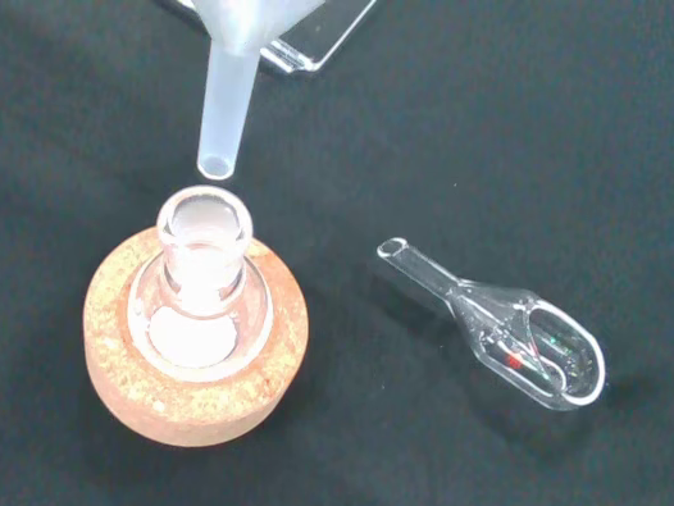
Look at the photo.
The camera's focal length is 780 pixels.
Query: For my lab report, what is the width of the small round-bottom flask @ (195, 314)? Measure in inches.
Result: Approximately 3.2 inches
